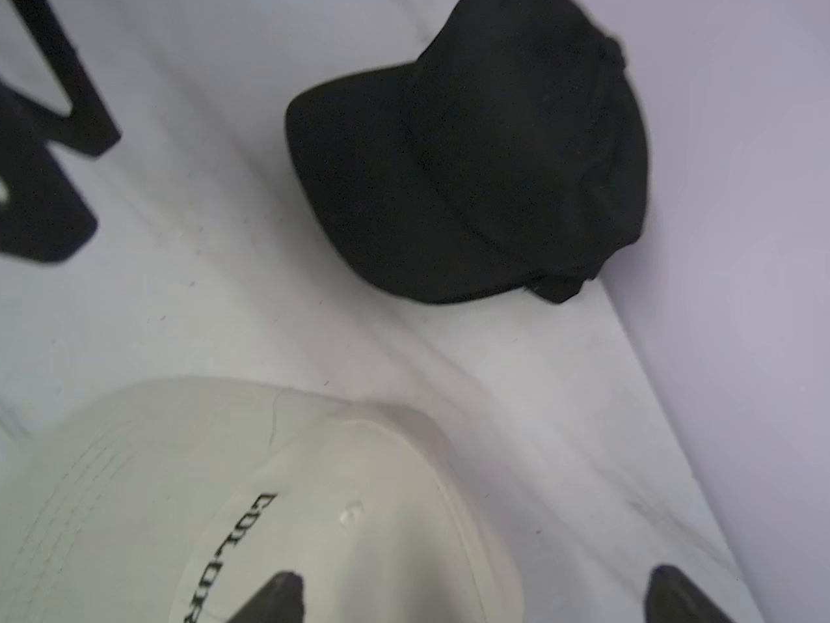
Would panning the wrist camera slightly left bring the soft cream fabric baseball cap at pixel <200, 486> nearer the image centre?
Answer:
Yes
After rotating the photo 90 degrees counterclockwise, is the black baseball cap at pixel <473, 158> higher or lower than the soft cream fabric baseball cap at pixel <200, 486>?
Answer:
Higher
